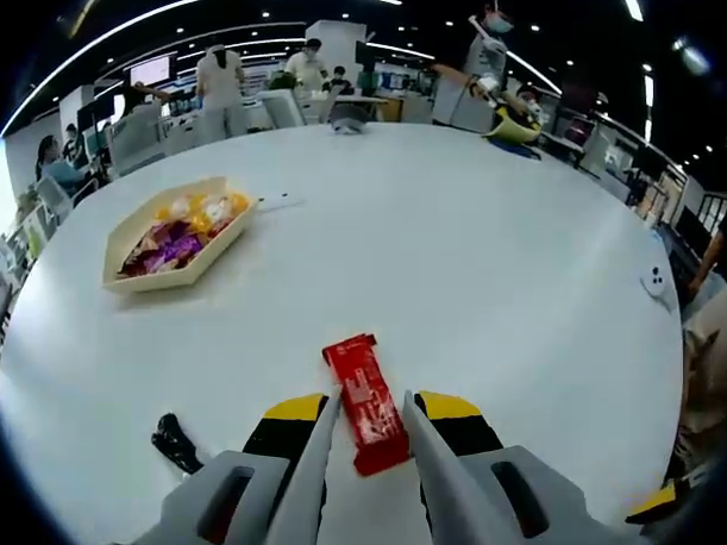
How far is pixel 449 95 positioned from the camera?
93.6 centimetres

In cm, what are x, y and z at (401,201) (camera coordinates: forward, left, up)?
(33.1, -5.1, 9.6)

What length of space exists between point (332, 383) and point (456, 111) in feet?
4.14

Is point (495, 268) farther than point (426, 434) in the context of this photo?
Yes

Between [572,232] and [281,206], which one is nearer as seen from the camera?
[281,206]

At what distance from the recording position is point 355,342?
0.15 m

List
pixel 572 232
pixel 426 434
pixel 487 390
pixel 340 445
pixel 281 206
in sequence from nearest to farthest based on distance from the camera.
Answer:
pixel 426 434 < pixel 340 445 < pixel 487 390 < pixel 281 206 < pixel 572 232

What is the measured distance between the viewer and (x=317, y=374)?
150 millimetres

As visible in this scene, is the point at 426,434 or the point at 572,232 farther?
the point at 572,232

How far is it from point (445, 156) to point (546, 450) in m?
0.60

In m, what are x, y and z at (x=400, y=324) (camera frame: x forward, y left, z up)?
(0.183, -0.027, -0.038)

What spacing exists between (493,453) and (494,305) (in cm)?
17.1

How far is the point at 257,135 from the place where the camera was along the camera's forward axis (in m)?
0.68

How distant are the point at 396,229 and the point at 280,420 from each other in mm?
237

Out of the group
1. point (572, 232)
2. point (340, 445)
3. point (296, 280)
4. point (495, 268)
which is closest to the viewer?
point (340, 445)

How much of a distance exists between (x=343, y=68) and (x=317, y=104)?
7.404 feet

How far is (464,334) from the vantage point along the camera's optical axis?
17.7cm

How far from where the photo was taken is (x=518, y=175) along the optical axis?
534 mm

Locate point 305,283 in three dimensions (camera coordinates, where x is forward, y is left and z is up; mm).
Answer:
(208, 49, -9)

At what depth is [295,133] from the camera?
2.166 ft

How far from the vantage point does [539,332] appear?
17.8 centimetres

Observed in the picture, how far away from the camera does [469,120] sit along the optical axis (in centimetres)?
98.1

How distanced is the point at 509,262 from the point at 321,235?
21.0 centimetres
